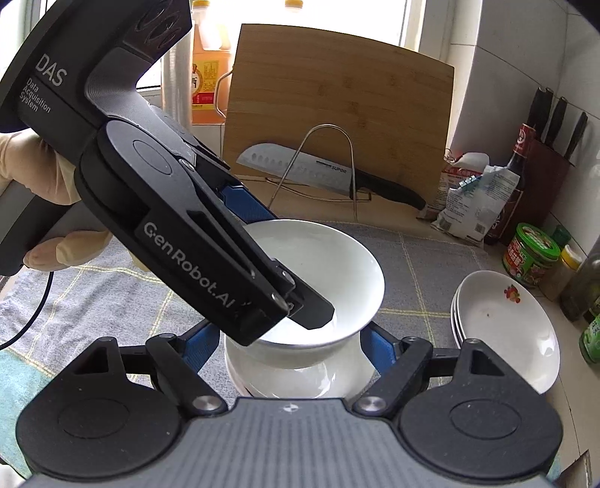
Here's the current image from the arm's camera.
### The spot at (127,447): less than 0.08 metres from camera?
Yes

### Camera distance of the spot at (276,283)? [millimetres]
100

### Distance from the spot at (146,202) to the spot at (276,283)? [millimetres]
53

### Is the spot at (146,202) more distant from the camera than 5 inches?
No

